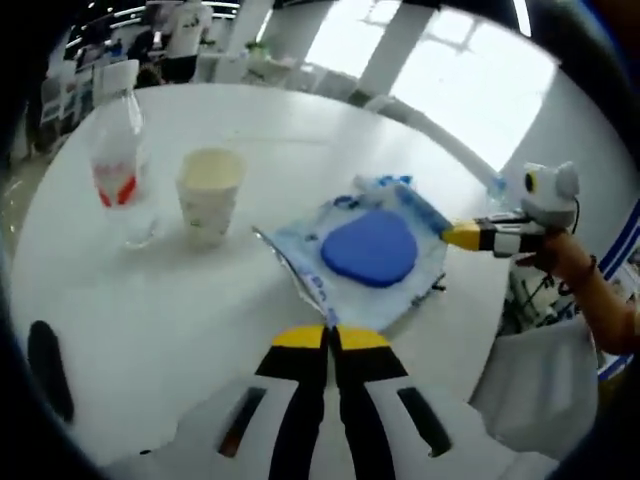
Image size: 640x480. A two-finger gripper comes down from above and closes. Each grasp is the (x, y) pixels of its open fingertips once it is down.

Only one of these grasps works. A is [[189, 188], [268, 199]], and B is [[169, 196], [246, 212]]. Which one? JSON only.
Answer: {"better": "B", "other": "finger_hits_object"}

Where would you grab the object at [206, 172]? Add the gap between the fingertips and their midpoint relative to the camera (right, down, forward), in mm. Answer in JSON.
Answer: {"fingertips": [[170, 197], [251, 194]], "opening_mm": 86, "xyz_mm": [-115, -38, 182]}

